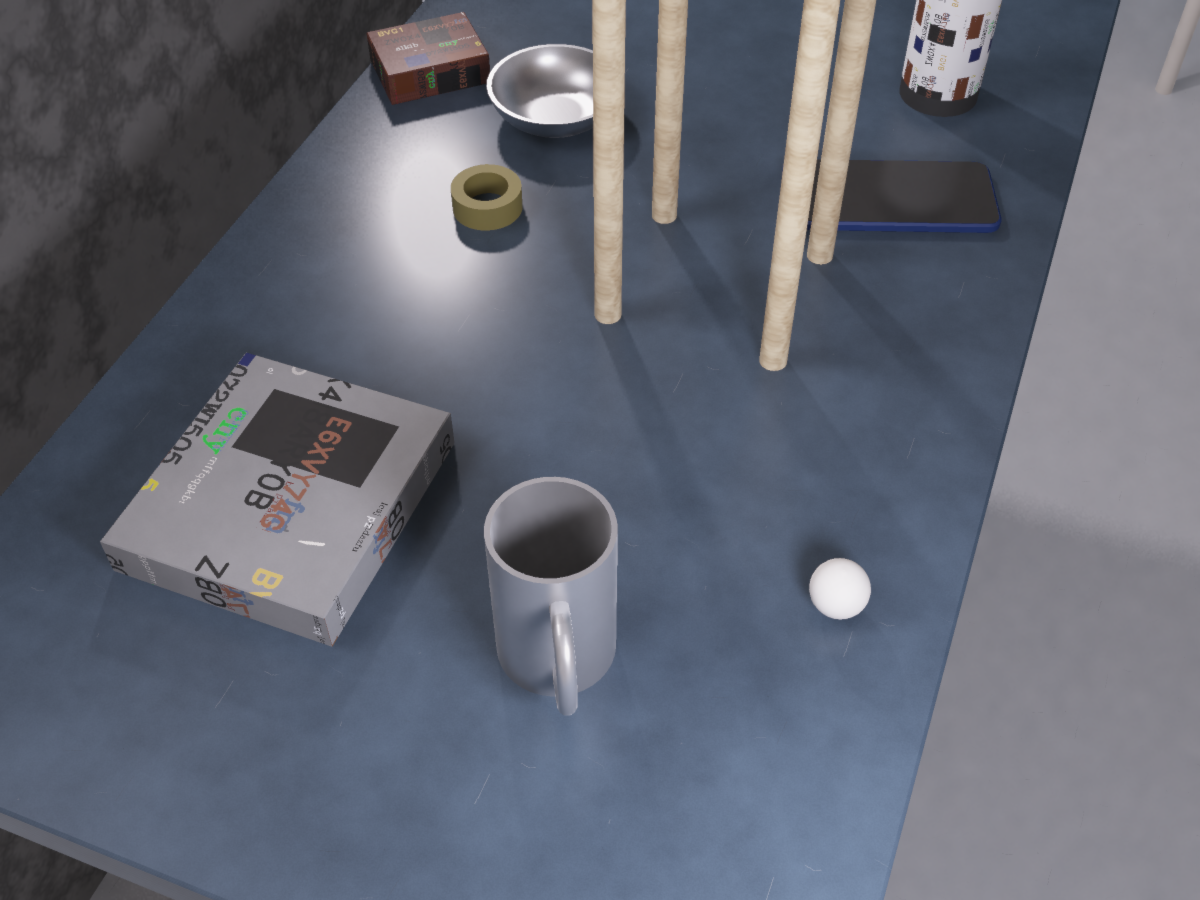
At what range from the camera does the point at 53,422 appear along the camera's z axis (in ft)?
3.867

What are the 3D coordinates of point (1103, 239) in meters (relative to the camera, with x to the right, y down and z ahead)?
(0.789, -0.330, 2.151)

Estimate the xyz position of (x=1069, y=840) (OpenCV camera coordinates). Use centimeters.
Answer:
(51.6, 42.9, 150.9)

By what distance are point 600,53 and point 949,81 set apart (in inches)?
15.26

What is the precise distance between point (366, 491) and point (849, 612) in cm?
27.9

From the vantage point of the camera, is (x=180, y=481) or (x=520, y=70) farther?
(x=520, y=70)

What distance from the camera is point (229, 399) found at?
32.69 inches

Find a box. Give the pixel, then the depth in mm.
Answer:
[428,58], 1064 mm

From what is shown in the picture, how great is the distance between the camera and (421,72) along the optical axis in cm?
105.8

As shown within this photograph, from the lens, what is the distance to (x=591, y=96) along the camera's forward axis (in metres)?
1.066

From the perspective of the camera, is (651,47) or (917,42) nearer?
(917,42)

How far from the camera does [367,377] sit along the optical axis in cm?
88.2

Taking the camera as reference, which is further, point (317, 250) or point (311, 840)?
point (317, 250)

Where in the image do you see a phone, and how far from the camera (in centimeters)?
(916, 197), 98.4 centimeters

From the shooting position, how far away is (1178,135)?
2321 millimetres

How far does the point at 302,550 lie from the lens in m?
0.757

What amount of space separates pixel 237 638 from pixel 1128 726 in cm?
119.4

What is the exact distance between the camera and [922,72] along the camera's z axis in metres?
1.039

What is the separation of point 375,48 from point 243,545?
483 mm
